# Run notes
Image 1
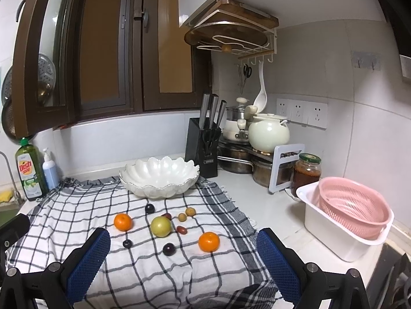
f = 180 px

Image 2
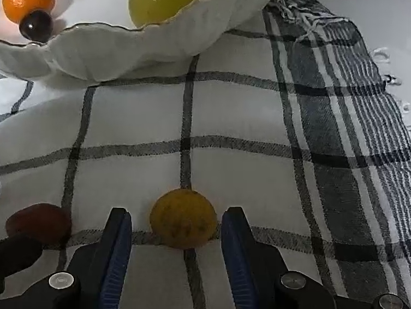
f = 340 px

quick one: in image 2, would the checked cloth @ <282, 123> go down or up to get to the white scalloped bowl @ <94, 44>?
Up
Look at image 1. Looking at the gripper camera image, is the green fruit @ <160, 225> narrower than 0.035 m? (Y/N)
N
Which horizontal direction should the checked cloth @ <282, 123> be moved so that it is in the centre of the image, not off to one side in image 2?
Left
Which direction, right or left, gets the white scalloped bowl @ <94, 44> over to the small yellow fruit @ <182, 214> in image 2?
Right
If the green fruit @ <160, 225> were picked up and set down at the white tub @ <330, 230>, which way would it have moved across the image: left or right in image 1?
Right
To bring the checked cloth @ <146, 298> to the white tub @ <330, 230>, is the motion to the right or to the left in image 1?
Right
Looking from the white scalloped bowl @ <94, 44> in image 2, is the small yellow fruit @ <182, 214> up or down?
Down
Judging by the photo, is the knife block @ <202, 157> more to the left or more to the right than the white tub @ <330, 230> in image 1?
Left
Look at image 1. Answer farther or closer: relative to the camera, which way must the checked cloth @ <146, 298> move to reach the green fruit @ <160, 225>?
Farther
